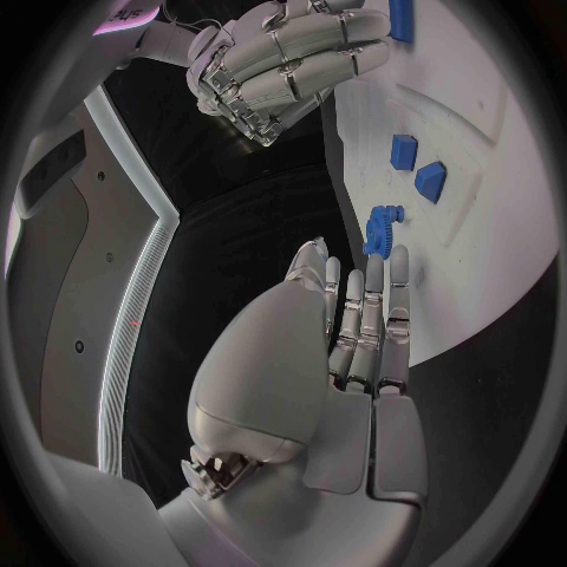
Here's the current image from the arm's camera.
Between the surface at (152, 184) and the surface at (258, 265), what's closest to the camera?
Options: the surface at (152, 184) | the surface at (258, 265)
the surface at (258, 265)
Estimate how far from the lens the surface at (269, 259) is.
Options: 459 millimetres | 1432 millimetres | 811 millimetres
811 millimetres
Depth estimate for the surface at (297, 128), please.
Options: 1547 millimetres | 827 millimetres
827 millimetres
